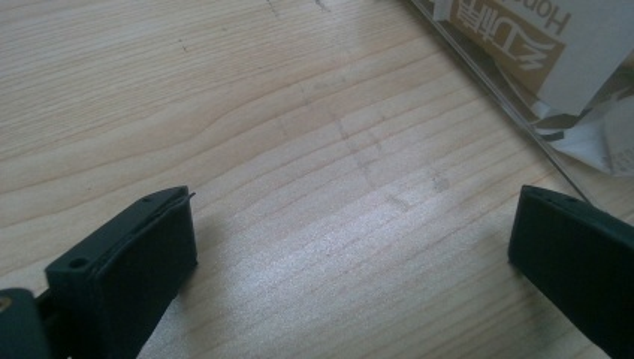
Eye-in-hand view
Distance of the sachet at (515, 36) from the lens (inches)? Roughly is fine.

4 inches

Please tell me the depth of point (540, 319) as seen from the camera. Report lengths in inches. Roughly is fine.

4 inches

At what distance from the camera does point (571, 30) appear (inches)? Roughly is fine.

4 inches

